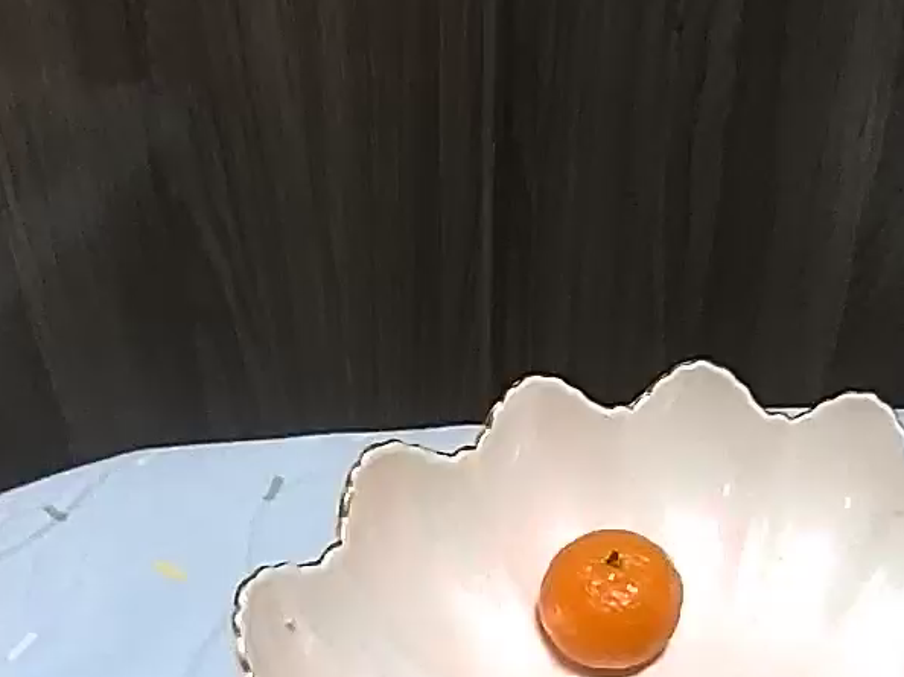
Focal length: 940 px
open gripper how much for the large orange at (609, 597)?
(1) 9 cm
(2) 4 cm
2

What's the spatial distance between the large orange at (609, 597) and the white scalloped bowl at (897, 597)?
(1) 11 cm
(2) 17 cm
1

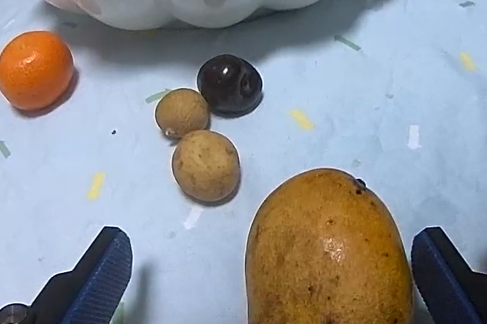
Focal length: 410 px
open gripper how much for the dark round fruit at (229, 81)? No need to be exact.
3 cm

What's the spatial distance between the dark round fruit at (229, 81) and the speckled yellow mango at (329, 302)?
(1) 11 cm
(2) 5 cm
1

